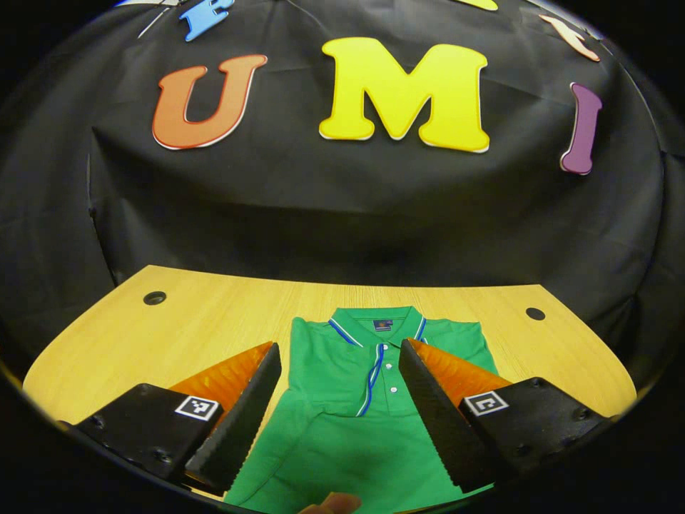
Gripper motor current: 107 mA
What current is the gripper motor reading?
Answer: The gripper motor current reads 107 mA.
what is distance of the green polo shirt at column 349, row 400 to the camera
Answer: approximately 9.4 inches
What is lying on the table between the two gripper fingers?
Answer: A green polo shirt.
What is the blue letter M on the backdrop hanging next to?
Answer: The letter M is yellow, not blue, and it hangs between the letters U and I.
Tell me the distance from the viewpoint to the spot at pixel column 520, row 335.
Answer: approximately 13.5 inches
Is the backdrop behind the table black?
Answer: Yes, the backdrop behind the table is black.
What depth would a depth sensor at the camera report for the spot at pixel column 359, row 140?
Answer: approximately 14.4 inches
